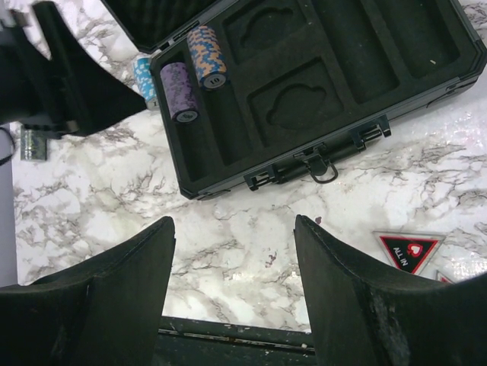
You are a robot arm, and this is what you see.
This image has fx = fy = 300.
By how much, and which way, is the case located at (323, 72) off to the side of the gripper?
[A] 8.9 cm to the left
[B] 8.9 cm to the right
B
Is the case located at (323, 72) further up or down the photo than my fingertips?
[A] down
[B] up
B
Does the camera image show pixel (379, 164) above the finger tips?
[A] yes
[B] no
A
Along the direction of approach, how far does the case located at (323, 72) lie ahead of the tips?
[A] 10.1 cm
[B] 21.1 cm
B
